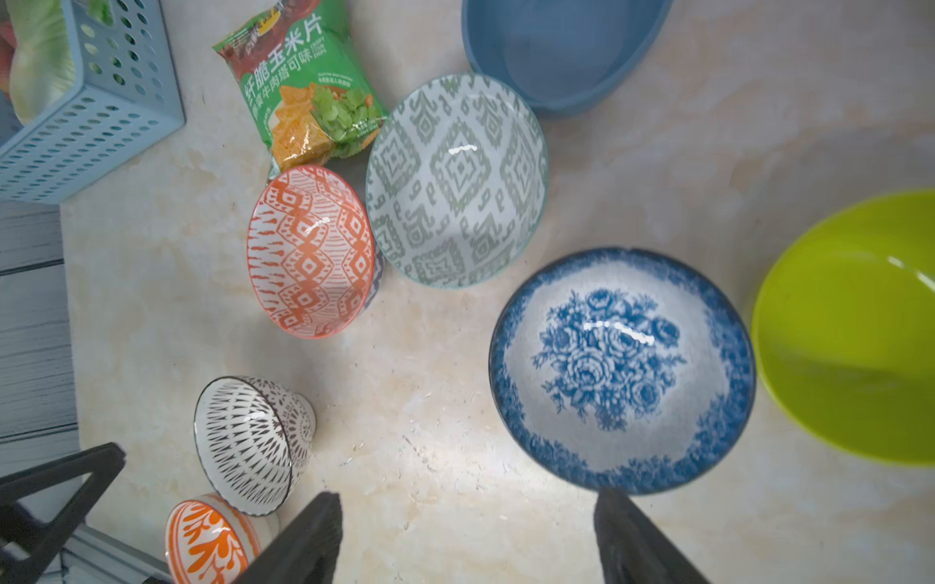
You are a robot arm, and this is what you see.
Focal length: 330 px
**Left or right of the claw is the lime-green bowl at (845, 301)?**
Right.

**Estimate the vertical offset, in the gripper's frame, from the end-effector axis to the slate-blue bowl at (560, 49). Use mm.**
Up by 133 millimetres.

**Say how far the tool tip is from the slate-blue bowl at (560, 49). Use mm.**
249 millimetres.

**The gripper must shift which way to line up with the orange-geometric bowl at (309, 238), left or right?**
Left.

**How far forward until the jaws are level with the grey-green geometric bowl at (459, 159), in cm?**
19.6 centimetres.

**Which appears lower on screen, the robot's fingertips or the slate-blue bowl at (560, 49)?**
The robot's fingertips.

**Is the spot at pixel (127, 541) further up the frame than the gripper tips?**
No.

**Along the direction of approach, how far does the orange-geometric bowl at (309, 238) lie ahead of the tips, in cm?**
21.5 centimetres.

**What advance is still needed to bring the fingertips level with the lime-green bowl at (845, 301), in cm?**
9.9 centimetres.

